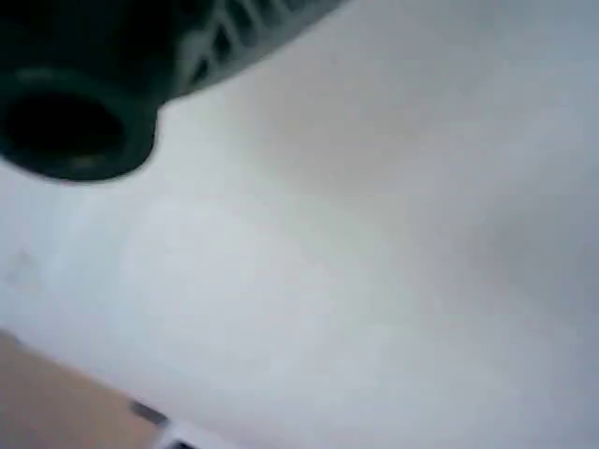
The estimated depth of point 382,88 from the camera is 11.7 cm.
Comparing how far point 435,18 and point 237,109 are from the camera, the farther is point 237,109.
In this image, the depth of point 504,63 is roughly 10.7 cm.
